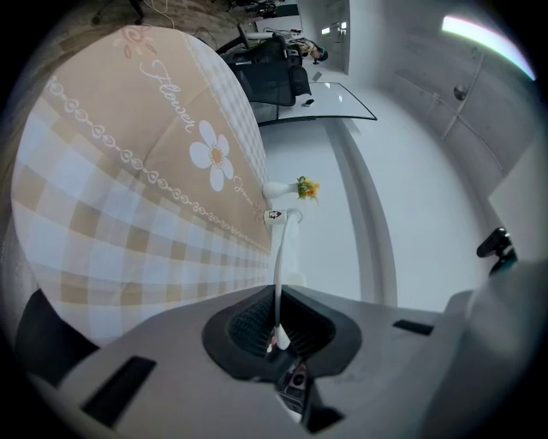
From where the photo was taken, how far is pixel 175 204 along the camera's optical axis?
0.191 metres

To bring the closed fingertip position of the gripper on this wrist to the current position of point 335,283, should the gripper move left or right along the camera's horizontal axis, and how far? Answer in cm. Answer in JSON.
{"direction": "right", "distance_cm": 35.4}

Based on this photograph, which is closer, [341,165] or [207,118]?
[207,118]

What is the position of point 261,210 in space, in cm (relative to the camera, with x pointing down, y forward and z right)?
(-4.1, 69.2, -7.1)

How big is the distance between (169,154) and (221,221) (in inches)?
7.84

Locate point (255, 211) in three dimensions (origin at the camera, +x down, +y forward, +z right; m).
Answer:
(-0.031, 0.593, -0.088)

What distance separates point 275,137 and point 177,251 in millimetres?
1495

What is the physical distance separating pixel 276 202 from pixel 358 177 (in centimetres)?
71.7

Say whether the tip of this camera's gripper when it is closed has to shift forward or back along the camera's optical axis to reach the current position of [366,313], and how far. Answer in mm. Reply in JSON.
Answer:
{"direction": "back", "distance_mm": 55}

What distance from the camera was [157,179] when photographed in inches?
6.14

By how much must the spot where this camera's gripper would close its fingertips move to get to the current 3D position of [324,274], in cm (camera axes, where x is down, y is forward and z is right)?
(29.1, 60.9, 29.6)

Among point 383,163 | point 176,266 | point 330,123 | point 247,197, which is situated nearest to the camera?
point 176,266

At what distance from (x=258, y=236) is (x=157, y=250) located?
1.554ft

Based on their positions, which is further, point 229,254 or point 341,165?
point 341,165

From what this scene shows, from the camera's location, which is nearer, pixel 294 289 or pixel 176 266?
pixel 294 289

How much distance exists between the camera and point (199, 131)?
24.1cm

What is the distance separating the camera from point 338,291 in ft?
2.171

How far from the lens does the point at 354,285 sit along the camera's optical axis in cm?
65.6

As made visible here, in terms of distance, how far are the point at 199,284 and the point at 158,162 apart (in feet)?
0.771

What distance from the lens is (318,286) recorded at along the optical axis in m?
0.698

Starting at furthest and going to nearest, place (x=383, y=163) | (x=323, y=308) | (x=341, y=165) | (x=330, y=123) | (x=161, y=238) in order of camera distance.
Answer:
(x=330, y=123), (x=341, y=165), (x=383, y=163), (x=161, y=238), (x=323, y=308)

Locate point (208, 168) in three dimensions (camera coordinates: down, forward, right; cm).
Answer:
(-11.9, 28.1, -15.9)

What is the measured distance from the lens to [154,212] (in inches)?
5.95

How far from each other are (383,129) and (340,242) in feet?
4.183

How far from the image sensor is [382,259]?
638 millimetres

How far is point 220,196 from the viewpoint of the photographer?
330 millimetres

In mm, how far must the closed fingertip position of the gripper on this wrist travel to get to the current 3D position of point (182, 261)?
193
